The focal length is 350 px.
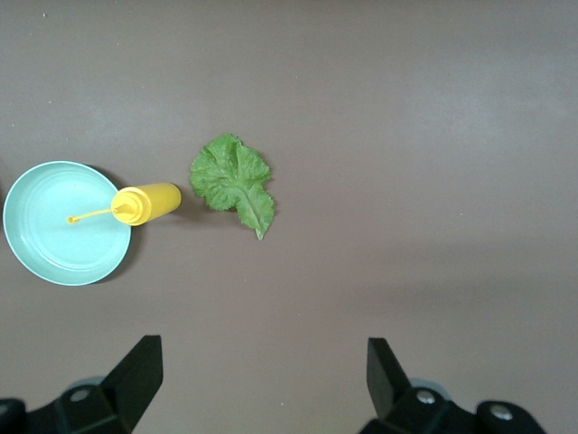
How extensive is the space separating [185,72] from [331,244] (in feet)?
1.16

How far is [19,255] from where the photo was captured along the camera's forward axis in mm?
550

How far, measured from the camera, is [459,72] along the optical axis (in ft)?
1.75

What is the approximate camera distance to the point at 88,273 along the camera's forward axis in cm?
56.3

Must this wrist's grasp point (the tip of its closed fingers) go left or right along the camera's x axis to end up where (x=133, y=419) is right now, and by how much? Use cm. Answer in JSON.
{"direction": "left", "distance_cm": 4.5}

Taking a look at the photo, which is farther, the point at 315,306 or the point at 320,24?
the point at 315,306

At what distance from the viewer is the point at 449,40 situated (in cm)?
52.8

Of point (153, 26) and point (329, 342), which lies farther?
point (329, 342)

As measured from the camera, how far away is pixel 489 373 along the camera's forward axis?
0.61 meters

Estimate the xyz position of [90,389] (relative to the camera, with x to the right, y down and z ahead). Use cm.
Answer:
(-6.3, 5.4, 10.9)

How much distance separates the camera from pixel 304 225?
0.57 meters

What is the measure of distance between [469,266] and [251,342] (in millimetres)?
388

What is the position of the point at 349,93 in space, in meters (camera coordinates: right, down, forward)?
(0.089, -0.193, 0.539)

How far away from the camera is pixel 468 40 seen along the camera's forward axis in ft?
1.73

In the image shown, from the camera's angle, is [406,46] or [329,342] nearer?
[406,46]

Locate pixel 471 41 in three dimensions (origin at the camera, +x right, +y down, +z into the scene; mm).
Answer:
(275, -271, 528)

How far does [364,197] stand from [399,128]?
120 millimetres

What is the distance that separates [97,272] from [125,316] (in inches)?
3.52

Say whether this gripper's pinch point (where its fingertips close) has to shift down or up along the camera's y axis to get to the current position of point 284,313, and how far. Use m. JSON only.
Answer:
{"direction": "down", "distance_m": 0.100}

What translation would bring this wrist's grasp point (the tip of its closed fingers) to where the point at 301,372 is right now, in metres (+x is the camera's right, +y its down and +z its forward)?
(0.028, 0.209, 0.442)

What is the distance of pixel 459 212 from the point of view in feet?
1.86

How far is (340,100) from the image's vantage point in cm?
54.1

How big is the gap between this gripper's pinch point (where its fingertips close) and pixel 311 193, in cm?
41.3

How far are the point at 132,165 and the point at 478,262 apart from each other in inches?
23.08

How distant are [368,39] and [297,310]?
0.44 meters
